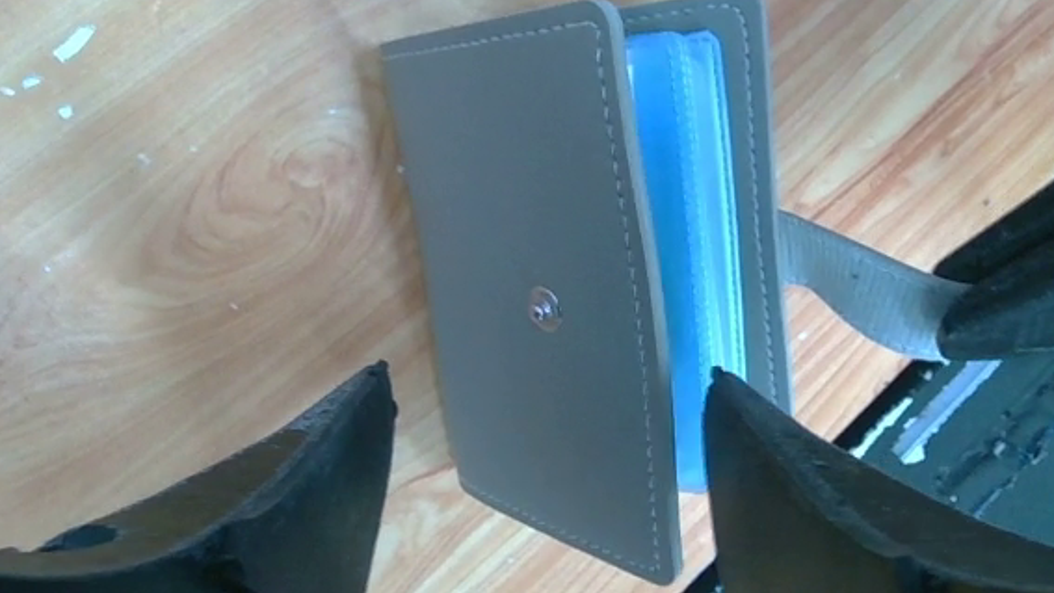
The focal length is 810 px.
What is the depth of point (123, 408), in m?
0.170
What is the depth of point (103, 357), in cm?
16.7
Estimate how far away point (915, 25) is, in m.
0.242
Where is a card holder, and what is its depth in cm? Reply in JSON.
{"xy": [584, 108], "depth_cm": 12.9}
